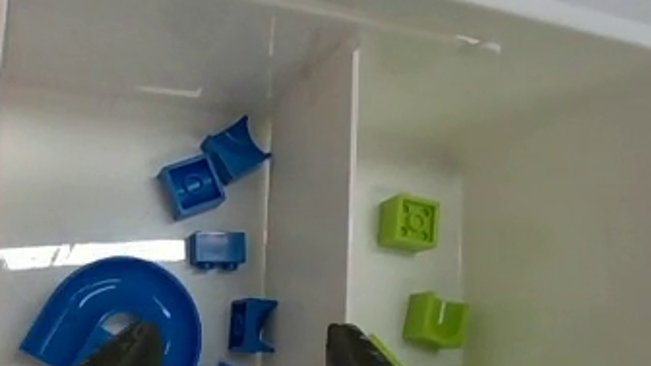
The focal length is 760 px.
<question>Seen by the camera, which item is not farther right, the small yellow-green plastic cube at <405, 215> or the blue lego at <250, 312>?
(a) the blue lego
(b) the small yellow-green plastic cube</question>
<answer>a</answer>
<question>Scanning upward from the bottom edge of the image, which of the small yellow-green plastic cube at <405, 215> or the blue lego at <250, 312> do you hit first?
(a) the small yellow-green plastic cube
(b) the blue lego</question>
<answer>b</answer>
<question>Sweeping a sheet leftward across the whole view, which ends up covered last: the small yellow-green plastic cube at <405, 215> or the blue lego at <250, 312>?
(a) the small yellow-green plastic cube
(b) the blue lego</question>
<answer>b</answer>
